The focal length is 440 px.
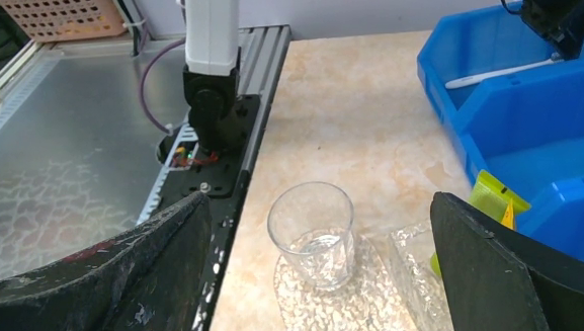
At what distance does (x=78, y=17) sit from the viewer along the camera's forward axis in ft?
2.942

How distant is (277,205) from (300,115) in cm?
24.9

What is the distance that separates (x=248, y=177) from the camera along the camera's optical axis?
0.601 metres

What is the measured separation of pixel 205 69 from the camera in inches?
20.17

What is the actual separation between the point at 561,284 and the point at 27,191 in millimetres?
727

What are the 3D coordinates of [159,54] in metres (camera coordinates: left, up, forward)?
(0.247, 0.210, 0.837)

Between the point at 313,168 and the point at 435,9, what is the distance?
0.409 metres

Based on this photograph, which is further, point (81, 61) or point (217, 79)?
point (81, 61)

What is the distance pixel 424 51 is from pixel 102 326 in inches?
22.19

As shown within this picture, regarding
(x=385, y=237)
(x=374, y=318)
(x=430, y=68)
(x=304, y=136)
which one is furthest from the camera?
(x=304, y=136)

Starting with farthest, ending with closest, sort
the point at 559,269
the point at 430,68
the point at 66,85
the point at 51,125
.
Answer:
the point at 66,85, the point at 51,125, the point at 430,68, the point at 559,269

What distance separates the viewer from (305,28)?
2.763 feet

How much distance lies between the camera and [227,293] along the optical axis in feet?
1.616

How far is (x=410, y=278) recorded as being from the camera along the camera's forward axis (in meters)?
0.378

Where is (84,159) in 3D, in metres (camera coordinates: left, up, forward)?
(0.308, 0.010, 0.686)

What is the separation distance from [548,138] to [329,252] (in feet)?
1.053

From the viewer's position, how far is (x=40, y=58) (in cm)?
93.2

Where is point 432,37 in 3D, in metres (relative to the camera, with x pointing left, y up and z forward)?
(-0.189, 0.171, 0.563)

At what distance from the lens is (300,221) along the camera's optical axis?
0.472 m

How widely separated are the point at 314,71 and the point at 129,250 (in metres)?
0.655

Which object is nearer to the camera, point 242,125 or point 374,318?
point 374,318

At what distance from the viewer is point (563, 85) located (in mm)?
452

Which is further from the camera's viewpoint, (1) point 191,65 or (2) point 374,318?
(1) point 191,65
